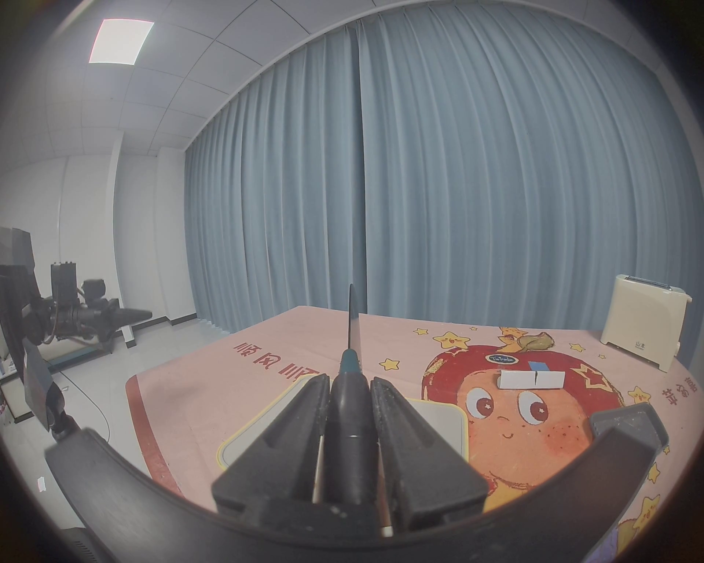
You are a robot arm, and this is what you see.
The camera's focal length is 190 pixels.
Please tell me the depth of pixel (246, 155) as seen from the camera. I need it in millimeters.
about 1405 millimeters
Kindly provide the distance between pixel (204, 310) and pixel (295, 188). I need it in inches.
about 92.4 inches
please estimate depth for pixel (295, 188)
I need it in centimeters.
about 125.4 centimeters
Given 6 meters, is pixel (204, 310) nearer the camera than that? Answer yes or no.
yes
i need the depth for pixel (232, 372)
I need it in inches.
about 11.9 inches
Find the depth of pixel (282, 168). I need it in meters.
about 1.210 meters
